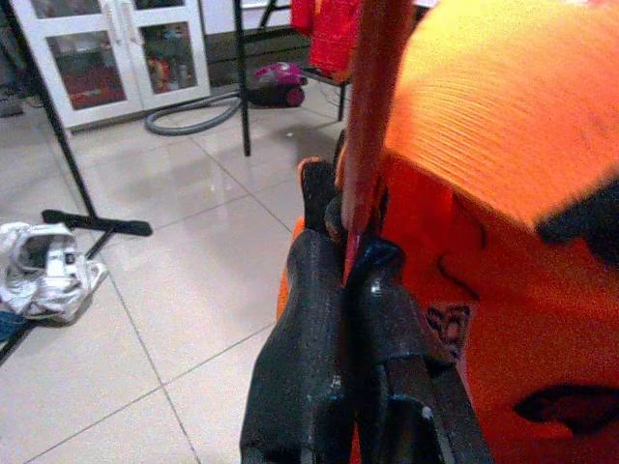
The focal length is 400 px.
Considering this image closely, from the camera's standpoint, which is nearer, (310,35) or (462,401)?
(462,401)

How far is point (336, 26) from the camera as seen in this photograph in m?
0.901

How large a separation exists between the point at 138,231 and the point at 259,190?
42.5 cm

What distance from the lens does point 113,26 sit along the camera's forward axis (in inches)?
59.47

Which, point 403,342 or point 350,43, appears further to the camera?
point 350,43

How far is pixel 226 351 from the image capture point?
93.3 cm

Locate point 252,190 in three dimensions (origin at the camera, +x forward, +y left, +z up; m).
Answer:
(1.404, 0.209, 0.146)

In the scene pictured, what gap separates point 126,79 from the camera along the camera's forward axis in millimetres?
1639

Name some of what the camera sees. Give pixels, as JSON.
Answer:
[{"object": "thin red wire hanger", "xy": [372, 115]}]

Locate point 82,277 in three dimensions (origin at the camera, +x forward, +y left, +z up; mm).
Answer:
(1001, 584, -118)

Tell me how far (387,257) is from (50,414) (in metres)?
1.002

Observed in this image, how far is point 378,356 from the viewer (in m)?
0.062

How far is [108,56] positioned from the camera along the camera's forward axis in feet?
5.111

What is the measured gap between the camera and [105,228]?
1.203 meters

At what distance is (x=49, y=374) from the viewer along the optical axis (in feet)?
2.883

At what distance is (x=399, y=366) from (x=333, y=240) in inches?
1.32

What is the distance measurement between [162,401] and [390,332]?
916 millimetres

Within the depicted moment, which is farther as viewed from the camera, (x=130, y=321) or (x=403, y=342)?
(x=130, y=321)
